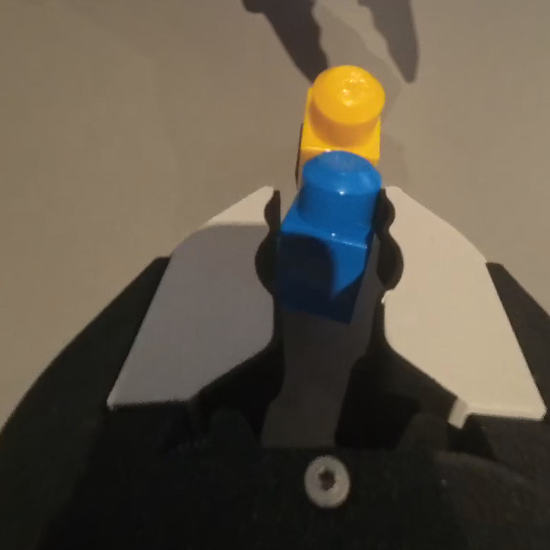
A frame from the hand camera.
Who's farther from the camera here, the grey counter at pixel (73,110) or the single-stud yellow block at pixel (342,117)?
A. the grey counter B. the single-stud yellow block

A

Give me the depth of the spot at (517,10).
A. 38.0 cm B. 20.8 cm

B

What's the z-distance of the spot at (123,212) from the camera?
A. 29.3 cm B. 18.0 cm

B

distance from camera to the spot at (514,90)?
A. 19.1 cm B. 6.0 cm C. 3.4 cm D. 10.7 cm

A

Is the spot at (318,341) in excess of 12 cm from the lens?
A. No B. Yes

B

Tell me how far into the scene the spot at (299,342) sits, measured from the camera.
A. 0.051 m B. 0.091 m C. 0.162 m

C

